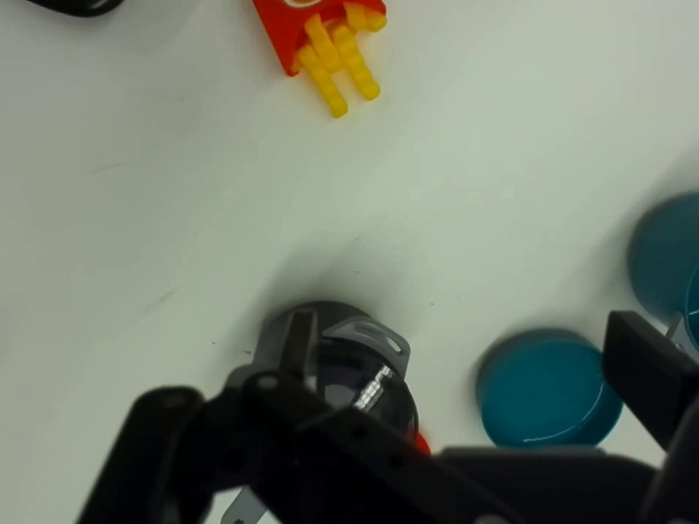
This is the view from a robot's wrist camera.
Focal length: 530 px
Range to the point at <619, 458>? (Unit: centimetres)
9.6 centimetres, roughly.
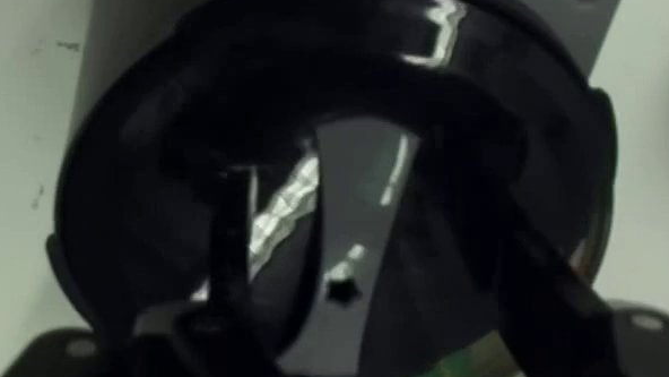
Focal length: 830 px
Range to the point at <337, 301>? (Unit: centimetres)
17.9 centimetres, roughly.
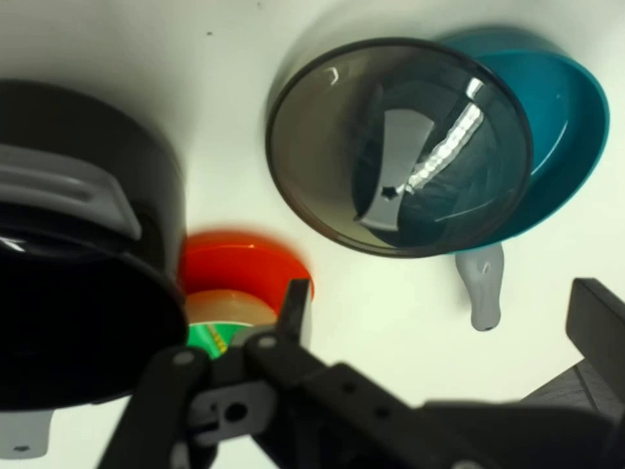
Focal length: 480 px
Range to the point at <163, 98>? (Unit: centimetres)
19.7 centimetres, roughly.
